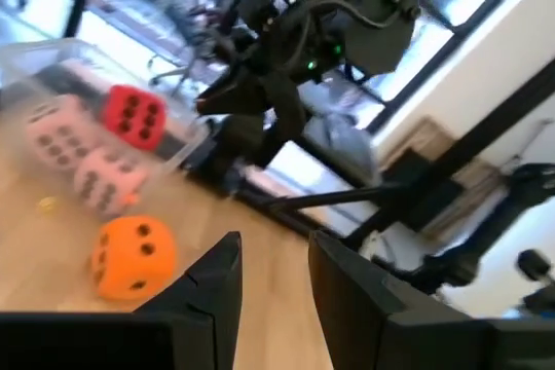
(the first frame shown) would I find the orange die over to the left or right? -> left
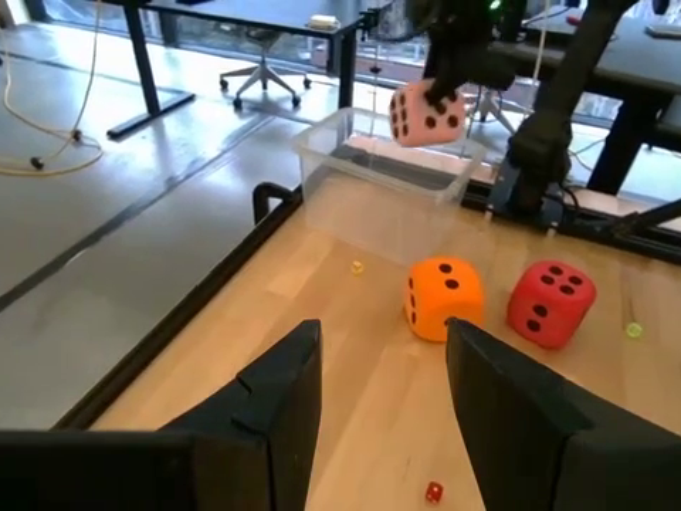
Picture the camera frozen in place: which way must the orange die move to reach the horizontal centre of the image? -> left
